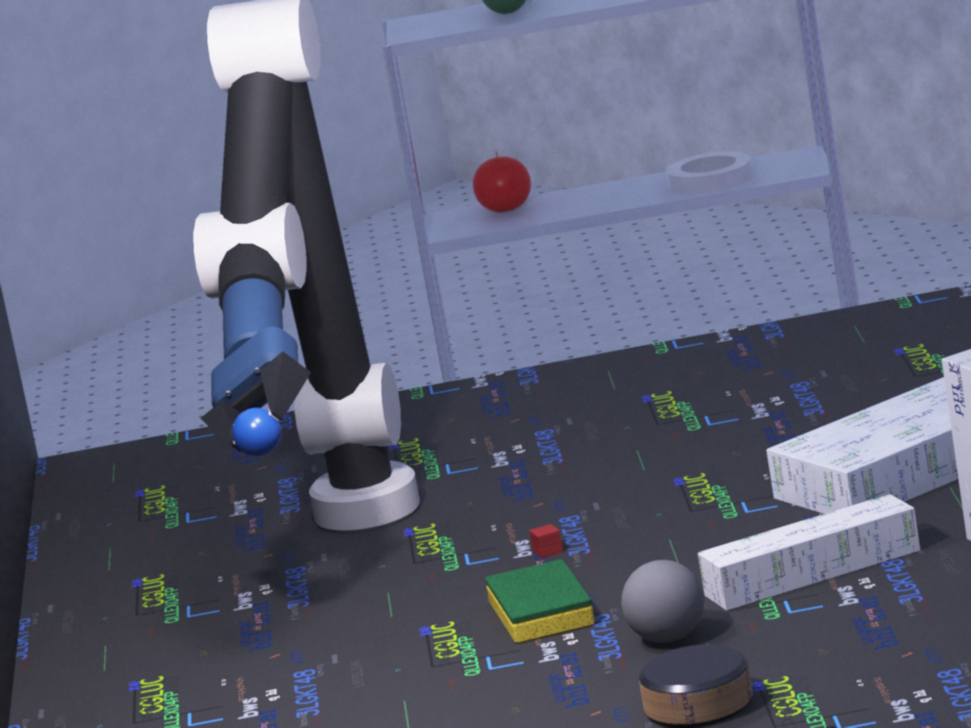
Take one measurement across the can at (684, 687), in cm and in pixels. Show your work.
Real span ~ 8.4 cm
Edges: (642, 694), (749, 677)
Span in pixels = sqrt((749 - 642)**2 + (694 - 677)**2) = 108 px
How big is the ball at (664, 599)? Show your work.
Real span ~ 6.6 cm
Edges: (633, 630), (692, 572)
Span in pixels = sqrt((692 - 633)**2 + (630 - 572)**2) = 83 px
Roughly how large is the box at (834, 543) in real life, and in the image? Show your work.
Real span ~ 18.6 cm
Edges: (703, 584), (915, 519)
Span in pixels = sqrt((915 - 703)**2 + (584 - 519)**2) = 222 px
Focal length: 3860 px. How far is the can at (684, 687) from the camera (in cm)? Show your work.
Distance = focal length * real span / span in pixels = 3860 * 8.4 / 108 = 300.2 cm
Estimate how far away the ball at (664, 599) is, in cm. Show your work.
Distance = focal length * real span / span in pixels = 3860 * 6.6 / 83 = 306.9 cm
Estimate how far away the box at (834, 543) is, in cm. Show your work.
Distance = focal length * real span / span in pixels = 3860 * 18.6 / 222 = 323.4 cm
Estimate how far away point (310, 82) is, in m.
7.327
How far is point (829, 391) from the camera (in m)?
3.631
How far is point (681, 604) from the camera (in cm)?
307.8
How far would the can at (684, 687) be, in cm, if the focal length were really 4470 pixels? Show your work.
Distance = focal length * real span / span in pixels = 4470 * 8.4 / 108 = 347.7 cm
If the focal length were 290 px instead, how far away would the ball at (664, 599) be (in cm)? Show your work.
Distance = focal length * real span / span in pixels = 290 * 6.6 / 83 = 23.1 cm
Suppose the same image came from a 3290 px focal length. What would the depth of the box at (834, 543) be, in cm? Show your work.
Distance = focal length * real span / span in pixels = 3290 * 18.6 / 222 = 275.6 cm
